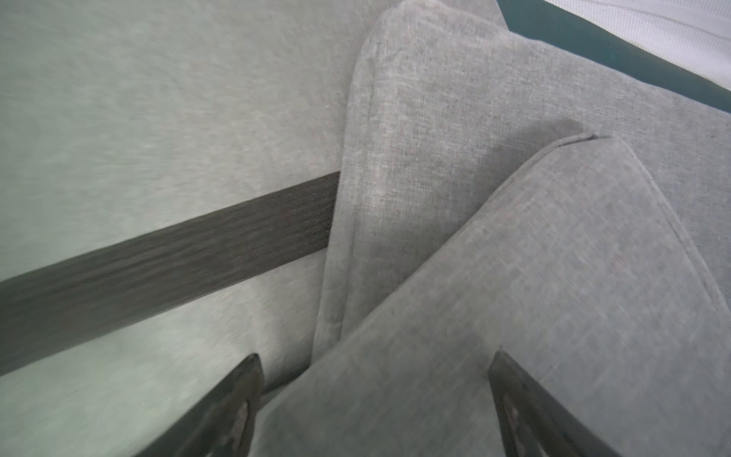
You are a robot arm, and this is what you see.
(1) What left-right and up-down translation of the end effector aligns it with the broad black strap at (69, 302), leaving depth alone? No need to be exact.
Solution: left 13 centimetres, then up 1 centimetre
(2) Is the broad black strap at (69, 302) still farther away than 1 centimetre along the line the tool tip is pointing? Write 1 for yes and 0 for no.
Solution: 1
